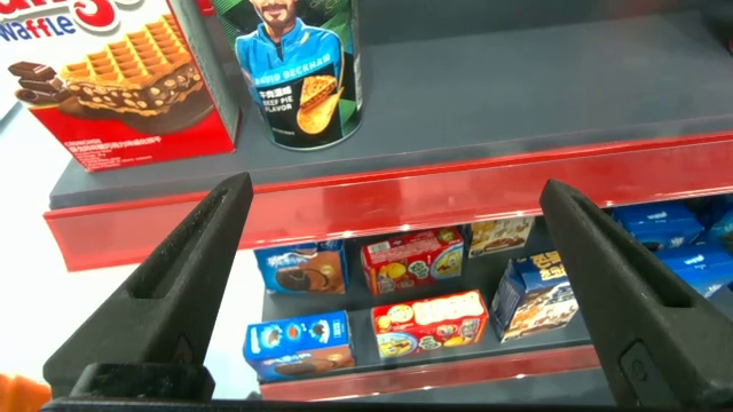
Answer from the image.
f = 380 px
> So how far away from us is the spot at (x=229, y=20) in this picture? In centimetres, please.
18
> How far is the spot at (x=343, y=161) from where the picture was taken? In centimetres, please.
22
> Which is closest to the camera between the spot at (x=385, y=321) and the spot at (x=158, y=168)?
spot at (x=158, y=168)
> Which one is closer to the lens, the spot at (x=581, y=101) or the spot at (x=323, y=280), in this image?
spot at (x=581, y=101)
> Does the gap between the lens and the spot at (x=593, y=177) exceed 50 cm?
no
